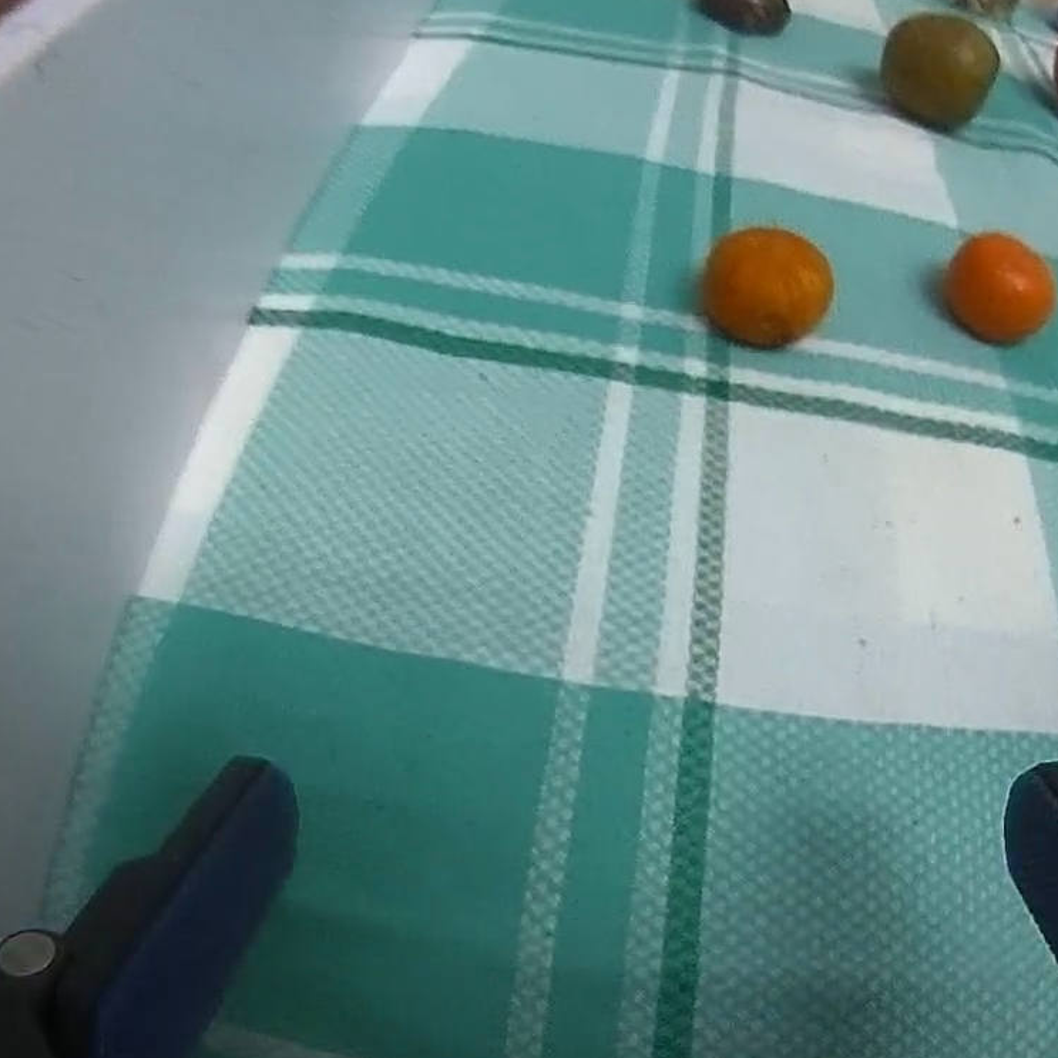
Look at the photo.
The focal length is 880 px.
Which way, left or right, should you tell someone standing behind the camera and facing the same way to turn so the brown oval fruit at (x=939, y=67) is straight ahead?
Right.
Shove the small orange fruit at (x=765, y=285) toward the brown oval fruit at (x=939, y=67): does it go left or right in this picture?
Right.
